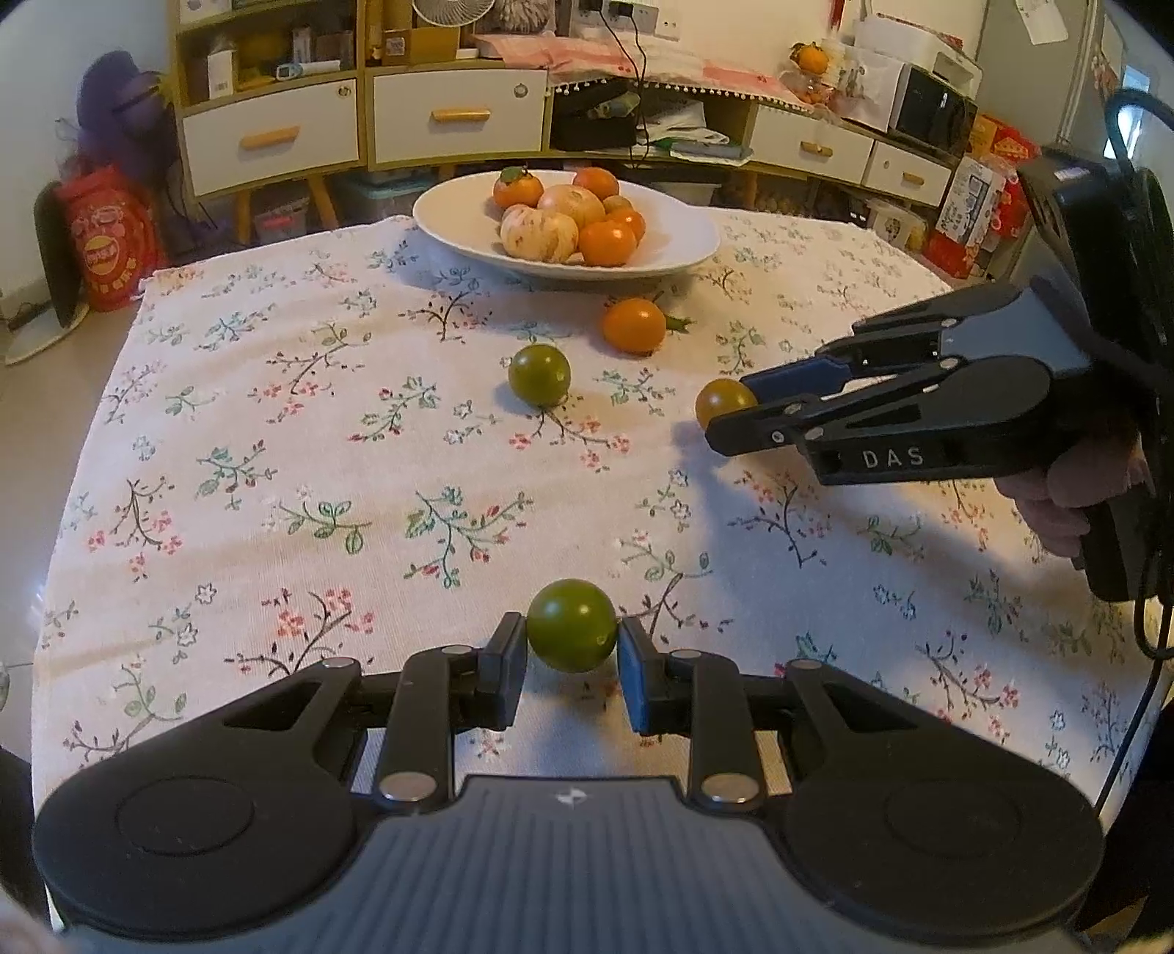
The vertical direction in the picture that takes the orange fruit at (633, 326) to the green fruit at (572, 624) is down.
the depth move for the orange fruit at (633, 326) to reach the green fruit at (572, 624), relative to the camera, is closer
